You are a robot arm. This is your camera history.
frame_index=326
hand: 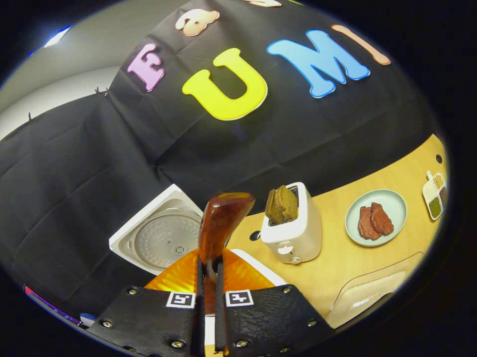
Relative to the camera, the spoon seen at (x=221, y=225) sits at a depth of 9.0 centimeters.
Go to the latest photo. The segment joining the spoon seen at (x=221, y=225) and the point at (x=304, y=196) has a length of 37.7 centimeters.
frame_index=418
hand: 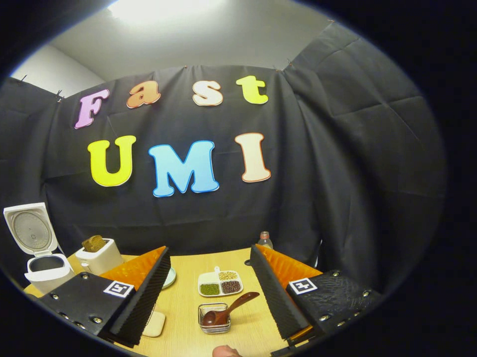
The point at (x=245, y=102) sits 88.8 centimeters from the camera.
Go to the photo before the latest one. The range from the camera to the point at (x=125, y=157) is 82.5 centimeters.
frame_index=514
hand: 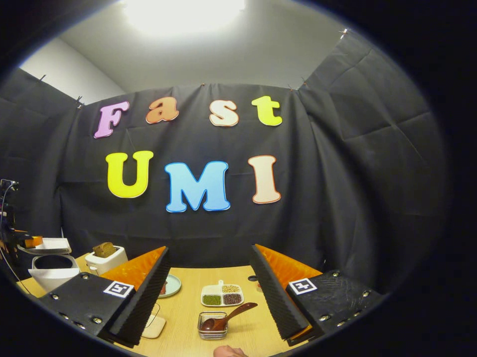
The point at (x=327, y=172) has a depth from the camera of 78.7 centimeters.
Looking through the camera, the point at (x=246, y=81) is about 210.2 centimeters away.
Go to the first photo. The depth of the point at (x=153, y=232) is 29.7 centimeters.
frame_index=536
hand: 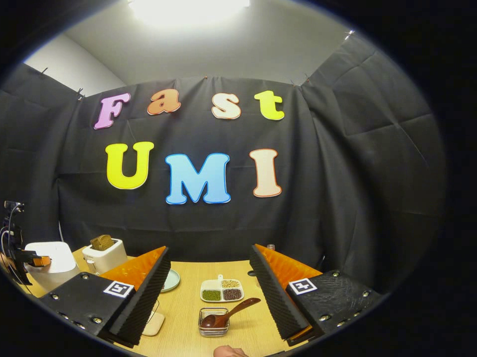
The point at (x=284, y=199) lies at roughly 88.9 centimeters from the camera.
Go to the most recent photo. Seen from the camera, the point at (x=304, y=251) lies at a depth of 75.3 centimeters.
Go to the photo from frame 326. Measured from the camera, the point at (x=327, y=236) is 41.7 centimeters away.
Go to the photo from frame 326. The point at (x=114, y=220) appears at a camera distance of 70.3 centimeters.
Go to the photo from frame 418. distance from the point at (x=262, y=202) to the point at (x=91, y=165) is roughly 102.0 centimeters
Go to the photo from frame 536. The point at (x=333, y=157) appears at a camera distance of 77.4 centimeters.
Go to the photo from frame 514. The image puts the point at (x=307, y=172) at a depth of 88.5 centimeters.
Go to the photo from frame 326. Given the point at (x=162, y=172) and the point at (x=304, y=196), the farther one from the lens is the point at (x=162, y=172).
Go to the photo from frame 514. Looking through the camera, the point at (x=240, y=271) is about 65.0 centimeters away.
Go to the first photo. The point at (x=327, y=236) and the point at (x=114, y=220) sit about 105.5 centimeters from each other.
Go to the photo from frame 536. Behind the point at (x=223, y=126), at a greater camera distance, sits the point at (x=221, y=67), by 96.9 centimeters.
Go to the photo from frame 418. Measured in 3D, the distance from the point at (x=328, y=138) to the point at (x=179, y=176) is 81.9 centimeters.
